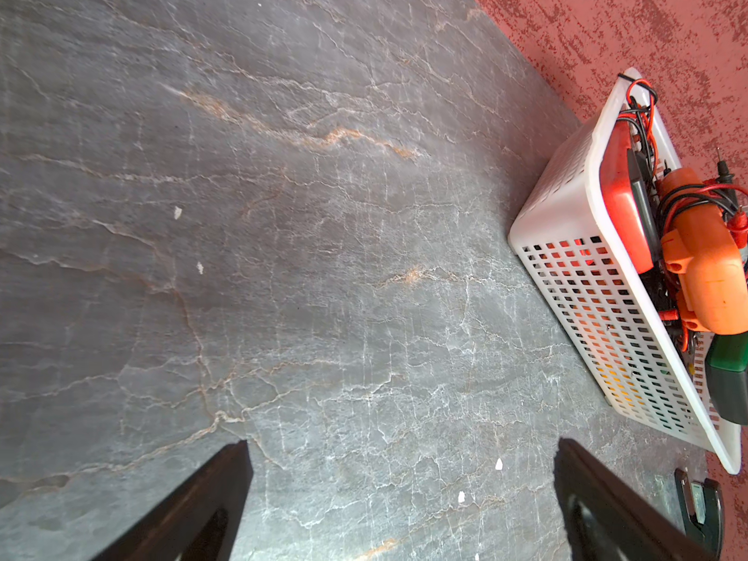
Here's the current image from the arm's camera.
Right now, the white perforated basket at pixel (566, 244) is 24.1 centimetres from the gripper tips.
